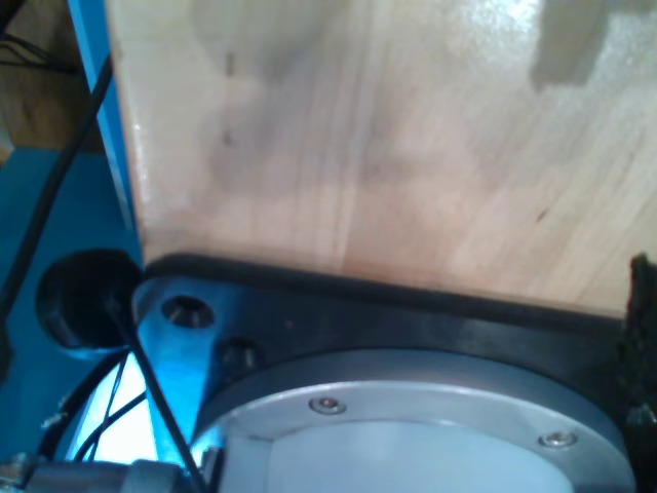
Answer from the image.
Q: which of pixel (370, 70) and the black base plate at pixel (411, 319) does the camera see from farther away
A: the black base plate at pixel (411, 319)
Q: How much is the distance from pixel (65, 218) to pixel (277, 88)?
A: 107.9 cm
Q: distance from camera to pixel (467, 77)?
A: 9.3 cm
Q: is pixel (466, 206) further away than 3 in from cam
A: yes
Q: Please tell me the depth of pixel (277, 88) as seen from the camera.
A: 9.7 cm
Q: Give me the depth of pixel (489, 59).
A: 9.1 cm
